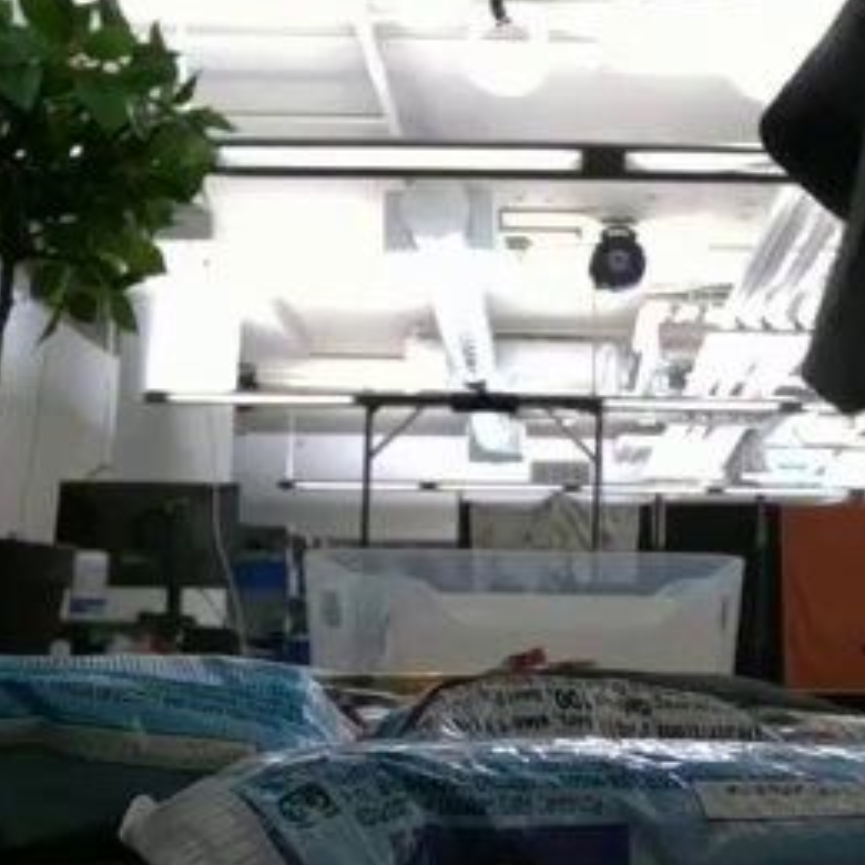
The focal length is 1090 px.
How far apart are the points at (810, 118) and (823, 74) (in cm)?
4.0
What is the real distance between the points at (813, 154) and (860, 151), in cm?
1.1
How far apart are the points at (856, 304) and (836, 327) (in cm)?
0.5
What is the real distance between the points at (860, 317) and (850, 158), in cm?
10.0
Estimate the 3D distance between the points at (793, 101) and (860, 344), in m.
0.090
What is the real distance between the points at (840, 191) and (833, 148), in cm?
1.1
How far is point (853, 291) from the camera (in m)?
0.162
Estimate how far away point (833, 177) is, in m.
0.242
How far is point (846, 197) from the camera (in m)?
0.240
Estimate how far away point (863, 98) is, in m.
0.192
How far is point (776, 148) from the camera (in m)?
0.240
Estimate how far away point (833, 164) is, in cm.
24.2
